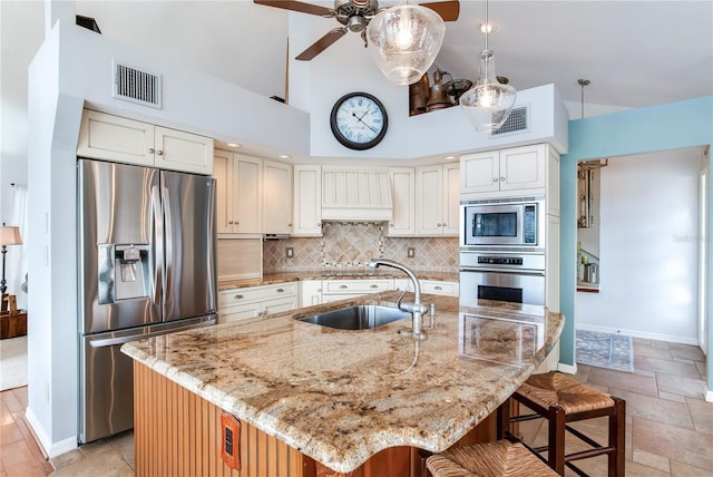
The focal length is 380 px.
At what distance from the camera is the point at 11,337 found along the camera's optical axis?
4.86 m

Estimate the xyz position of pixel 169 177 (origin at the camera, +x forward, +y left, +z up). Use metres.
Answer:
(2.74, 1.36, 0.44)

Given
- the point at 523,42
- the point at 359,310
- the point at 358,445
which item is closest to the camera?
the point at 358,445

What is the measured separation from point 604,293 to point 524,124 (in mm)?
3265

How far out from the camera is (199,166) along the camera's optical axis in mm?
3020

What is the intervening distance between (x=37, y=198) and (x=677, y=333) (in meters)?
6.64

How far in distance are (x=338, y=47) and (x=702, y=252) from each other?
4.57m

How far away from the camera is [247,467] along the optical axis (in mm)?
1035

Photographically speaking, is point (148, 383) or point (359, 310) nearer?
point (148, 383)

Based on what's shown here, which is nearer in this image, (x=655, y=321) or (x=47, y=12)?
(x=47, y=12)

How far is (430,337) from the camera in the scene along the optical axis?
4.96ft

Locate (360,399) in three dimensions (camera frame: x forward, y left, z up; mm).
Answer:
(926, -10, -397)

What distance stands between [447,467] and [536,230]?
2752 millimetres

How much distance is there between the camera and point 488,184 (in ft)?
11.8

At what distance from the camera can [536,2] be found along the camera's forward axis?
280cm

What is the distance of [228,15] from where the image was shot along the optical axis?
3822mm

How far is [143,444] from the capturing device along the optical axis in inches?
62.6

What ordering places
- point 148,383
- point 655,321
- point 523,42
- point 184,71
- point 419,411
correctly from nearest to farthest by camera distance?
point 419,411 < point 148,383 < point 184,71 < point 523,42 < point 655,321

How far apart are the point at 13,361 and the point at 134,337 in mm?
2646

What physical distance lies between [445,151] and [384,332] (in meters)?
2.62

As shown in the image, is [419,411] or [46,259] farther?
[46,259]

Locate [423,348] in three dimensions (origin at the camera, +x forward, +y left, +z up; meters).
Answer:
(1.36, -0.24, -0.40)

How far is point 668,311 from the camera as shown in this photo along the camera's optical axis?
4.73 meters
